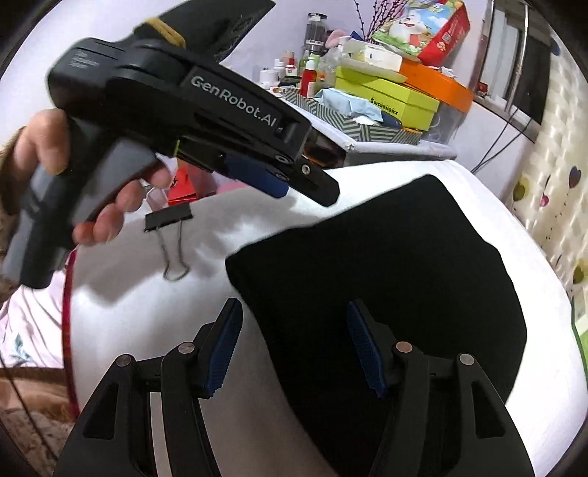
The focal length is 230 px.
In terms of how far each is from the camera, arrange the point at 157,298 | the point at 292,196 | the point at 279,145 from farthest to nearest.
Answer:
the point at 292,196 → the point at 157,298 → the point at 279,145

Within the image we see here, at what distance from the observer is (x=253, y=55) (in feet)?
2.09

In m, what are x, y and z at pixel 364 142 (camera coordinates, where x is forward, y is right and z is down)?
(0.416, 0.148, -0.213)

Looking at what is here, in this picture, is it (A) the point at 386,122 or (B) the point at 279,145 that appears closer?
(B) the point at 279,145

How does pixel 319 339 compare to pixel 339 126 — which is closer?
pixel 319 339

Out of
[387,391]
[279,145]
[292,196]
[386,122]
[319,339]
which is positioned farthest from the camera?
[386,122]

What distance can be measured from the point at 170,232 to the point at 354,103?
1.309ft

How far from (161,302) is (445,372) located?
176 mm

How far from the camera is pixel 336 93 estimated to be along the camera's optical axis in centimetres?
38.6

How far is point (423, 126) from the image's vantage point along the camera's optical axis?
42.9cm

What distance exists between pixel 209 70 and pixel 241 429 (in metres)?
0.18

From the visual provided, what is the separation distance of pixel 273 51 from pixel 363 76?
50.0 centimetres

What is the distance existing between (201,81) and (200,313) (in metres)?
0.14

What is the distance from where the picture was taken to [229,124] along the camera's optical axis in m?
0.08

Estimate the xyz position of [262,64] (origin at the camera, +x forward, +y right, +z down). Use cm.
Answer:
(67.7, -11.7, -72.0)

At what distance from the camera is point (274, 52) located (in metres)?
0.65

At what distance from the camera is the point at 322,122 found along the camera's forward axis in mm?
423

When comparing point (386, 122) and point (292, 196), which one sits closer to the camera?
point (292, 196)

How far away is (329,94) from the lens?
0.40 m

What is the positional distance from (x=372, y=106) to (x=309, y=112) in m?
0.14

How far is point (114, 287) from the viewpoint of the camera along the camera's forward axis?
14.4cm

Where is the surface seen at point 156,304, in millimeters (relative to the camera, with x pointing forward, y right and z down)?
(143, -101, 44)

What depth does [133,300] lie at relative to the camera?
0.14 meters
